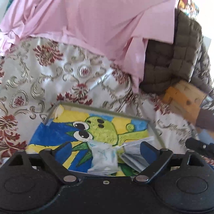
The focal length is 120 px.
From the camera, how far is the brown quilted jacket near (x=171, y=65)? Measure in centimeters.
57.4cm
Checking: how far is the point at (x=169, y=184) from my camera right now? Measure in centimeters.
4.9cm
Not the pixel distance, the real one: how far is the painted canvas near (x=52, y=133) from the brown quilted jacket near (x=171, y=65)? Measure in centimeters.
63.3cm
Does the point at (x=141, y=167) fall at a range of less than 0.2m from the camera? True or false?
false
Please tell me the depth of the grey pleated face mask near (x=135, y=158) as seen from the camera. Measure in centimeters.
28.1cm
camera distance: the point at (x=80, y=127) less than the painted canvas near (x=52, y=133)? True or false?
false
